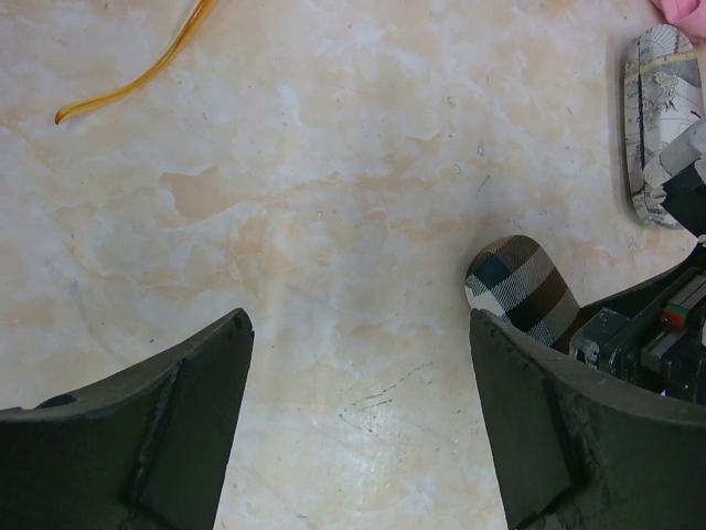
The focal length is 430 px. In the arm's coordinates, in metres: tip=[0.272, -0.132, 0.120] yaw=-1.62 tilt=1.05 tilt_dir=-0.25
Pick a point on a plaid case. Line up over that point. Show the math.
Plaid case: at (513, 281)
Going straight down, the gripper lands at: (301, 323)
Gap right in the picture ≈ 0.120 m
Gap up in the picture ≈ 0.026 m
Picture right, in the arm's axes = (cos(yaw), sin(yaw)) = (cos(-1.62), sin(-1.62)) = (-0.049, -0.999)
Picture up, in the arm's axes = (-sin(yaw), cos(yaw)) = (0.999, -0.049)
Move = gap right × picture right + gap up × picture up = 0.120 × (-0.049, -0.999) + 0.026 × (0.999, -0.049) = (0.020, -0.121) m
Goal = tip + move = (0.272, -0.132) + (0.020, -0.121) = (0.292, -0.253) m
Distance to move = √(0.020² + (-0.121)²) = 0.123 m
Lined up before moving (within 0.02 m)? 0.123 ≥ 0.02, so no
